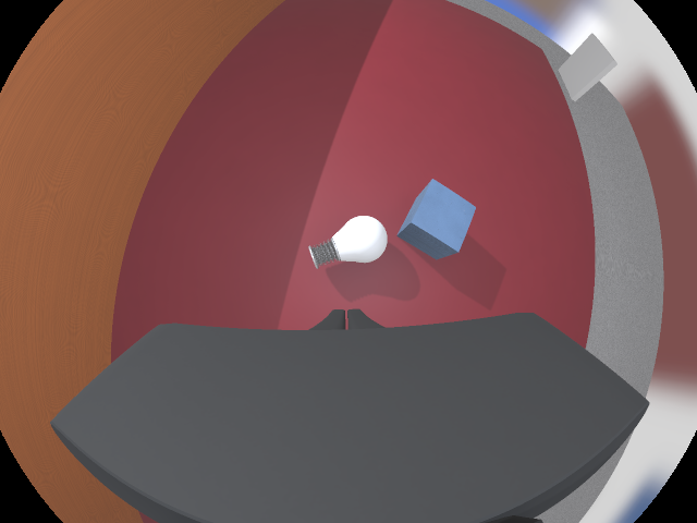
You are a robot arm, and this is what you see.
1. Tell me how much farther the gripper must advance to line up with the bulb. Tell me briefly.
Approximately 12 cm.
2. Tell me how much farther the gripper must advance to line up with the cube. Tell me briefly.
Approximately 11 cm.
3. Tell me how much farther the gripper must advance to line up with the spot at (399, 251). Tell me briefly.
Approximately 16 cm.
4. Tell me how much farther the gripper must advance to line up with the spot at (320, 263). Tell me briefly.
Approximately 12 cm.
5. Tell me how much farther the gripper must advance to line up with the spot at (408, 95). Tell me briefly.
Approximately 25 cm.
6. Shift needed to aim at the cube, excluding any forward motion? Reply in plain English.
Needs 9 cm to the right and 4 cm up to point at the cube.
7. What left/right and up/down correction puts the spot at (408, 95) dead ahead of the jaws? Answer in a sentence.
Correction is 10 cm to the right and 23 cm up.
